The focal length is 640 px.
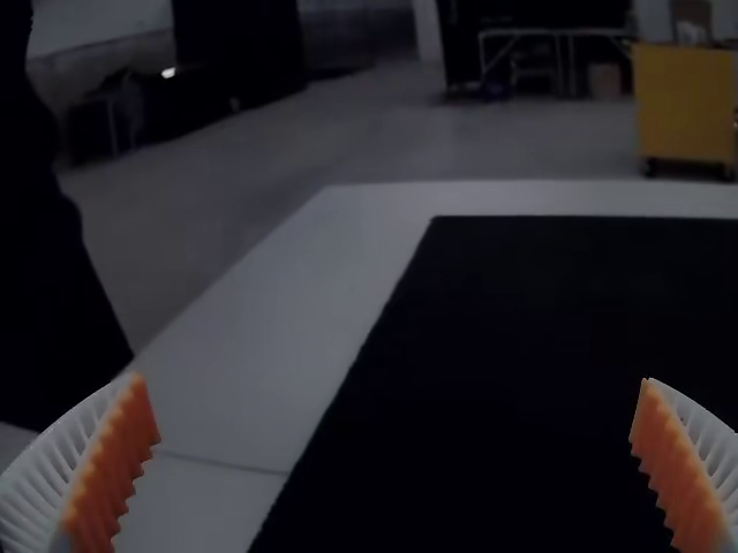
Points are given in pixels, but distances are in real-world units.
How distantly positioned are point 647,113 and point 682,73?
0.339m

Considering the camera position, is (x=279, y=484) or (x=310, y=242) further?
(x=310, y=242)

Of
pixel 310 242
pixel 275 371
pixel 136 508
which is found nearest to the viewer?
pixel 136 508

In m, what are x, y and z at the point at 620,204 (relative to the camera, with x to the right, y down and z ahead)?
(0.337, -0.126, 0.903)

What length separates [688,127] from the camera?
314.9cm

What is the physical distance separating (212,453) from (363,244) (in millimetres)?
437

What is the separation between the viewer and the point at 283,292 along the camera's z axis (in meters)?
0.727

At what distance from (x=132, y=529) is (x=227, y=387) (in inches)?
7.48

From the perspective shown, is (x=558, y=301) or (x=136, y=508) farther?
(x=558, y=301)

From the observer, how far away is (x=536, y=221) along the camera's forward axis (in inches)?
33.67

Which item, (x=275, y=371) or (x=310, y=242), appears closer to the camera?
(x=275, y=371)

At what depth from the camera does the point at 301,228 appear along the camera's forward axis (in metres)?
0.936

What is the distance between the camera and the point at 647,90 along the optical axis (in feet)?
10.404

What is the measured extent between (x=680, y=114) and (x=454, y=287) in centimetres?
305.3

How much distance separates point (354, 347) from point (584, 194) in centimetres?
54.6

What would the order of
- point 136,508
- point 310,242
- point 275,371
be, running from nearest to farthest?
point 136,508
point 275,371
point 310,242

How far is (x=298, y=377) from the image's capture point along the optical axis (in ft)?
1.814

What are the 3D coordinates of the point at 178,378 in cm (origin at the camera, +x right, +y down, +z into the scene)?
(-20.7, 8.5, 56.5)

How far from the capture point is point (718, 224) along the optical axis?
31.22 inches

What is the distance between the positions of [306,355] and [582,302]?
279mm

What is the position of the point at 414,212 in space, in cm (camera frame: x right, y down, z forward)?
(2.5, -11.3, 95.0)

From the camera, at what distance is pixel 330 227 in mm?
921

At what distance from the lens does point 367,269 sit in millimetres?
763
